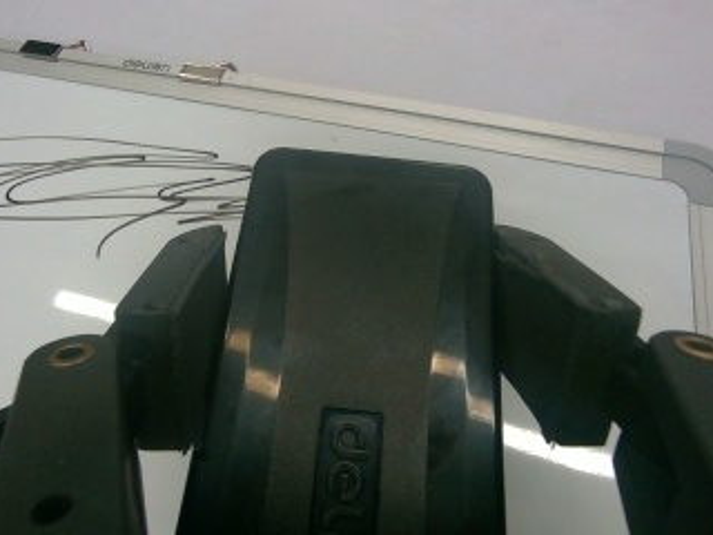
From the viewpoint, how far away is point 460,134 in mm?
184

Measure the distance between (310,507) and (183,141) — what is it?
0.157 meters

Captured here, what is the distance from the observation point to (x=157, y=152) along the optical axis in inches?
7.16

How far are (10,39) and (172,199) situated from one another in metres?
0.128

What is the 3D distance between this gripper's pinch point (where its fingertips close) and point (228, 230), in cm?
7.3

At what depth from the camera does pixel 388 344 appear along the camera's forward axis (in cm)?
7.5

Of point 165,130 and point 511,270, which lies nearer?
point 511,270

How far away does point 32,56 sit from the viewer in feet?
0.670

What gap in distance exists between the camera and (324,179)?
0.284ft

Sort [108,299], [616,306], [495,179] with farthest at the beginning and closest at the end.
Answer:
[495,179], [108,299], [616,306]

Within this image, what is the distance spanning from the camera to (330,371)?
0.073m

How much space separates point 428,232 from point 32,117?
0.191 metres

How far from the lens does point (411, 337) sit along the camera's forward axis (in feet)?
0.249

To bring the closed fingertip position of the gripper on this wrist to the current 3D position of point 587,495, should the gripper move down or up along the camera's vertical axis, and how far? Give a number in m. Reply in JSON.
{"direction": "down", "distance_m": 0.053}

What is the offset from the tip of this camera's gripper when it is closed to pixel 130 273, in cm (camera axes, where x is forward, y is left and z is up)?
(4.6, 7.7, 0.5)

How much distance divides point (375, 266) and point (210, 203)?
109 mm

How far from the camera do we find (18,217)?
16.9 cm

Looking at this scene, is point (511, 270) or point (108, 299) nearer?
point (511, 270)

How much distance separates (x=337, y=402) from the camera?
71mm

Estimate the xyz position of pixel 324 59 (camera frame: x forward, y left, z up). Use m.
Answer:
(0.217, 0.015, 0.094)

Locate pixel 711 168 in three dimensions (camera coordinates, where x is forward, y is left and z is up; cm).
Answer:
(17.4, -12.1, 3.4)

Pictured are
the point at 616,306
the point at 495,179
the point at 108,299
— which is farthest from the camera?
the point at 495,179

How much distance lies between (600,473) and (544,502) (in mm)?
17

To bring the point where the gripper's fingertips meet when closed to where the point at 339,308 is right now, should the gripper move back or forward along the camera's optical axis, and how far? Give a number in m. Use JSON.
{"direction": "back", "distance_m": 0.036}

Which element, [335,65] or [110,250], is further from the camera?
[335,65]

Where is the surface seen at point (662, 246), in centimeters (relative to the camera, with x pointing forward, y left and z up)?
(16.4, -9.9, 0.7)

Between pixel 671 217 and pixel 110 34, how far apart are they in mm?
252
